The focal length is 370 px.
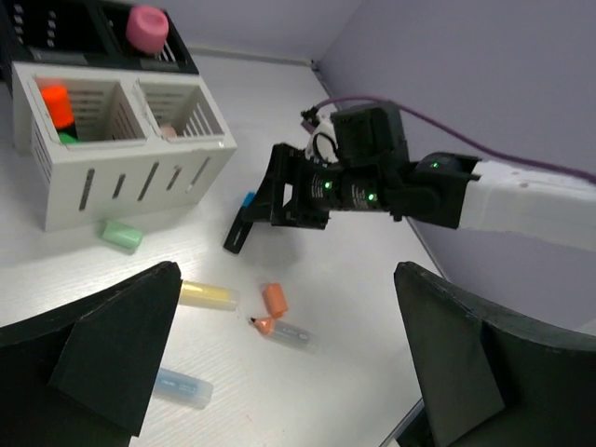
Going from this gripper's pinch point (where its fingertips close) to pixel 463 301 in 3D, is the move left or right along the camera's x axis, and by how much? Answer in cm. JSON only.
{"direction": "right", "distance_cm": 4.9}

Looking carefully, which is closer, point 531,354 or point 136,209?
point 531,354

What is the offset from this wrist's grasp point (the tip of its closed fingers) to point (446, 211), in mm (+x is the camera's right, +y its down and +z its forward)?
(152, -33, 215)

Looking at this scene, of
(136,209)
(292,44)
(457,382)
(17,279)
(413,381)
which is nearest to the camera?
(457,382)

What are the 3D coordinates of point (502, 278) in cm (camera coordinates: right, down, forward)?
(41.1, 10.2, 73.8)

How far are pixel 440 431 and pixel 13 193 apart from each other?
1.499 feet

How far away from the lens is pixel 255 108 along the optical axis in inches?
26.94

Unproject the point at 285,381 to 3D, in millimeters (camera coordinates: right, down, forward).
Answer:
(-19, 191, 455)

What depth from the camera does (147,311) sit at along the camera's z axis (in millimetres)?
121

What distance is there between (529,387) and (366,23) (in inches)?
36.03

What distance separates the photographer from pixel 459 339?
91mm

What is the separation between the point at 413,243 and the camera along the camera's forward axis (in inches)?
29.93

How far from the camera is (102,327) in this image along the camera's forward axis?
94 mm

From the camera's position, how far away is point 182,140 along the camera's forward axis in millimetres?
380

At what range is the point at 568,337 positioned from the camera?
0.069 m

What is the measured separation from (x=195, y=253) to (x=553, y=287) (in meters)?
0.649

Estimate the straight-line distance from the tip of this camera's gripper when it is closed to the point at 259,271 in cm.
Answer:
36.9

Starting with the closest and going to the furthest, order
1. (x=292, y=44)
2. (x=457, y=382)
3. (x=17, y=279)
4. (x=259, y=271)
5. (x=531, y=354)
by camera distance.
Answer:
(x=531, y=354), (x=457, y=382), (x=17, y=279), (x=259, y=271), (x=292, y=44)

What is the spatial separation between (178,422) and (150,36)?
421 mm

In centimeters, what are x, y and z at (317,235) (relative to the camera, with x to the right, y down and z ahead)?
(2.7, 1.1, 61.3)

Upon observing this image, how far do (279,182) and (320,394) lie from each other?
279mm

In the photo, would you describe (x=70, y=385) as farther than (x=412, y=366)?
No

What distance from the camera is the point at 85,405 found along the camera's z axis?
3.42 inches

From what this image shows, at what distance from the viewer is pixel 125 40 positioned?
0.423 meters

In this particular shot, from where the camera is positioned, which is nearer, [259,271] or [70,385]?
[70,385]

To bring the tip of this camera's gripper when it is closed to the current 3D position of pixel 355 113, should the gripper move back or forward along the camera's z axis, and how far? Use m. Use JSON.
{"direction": "forward", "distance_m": 0.226}

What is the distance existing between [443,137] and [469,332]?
756mm
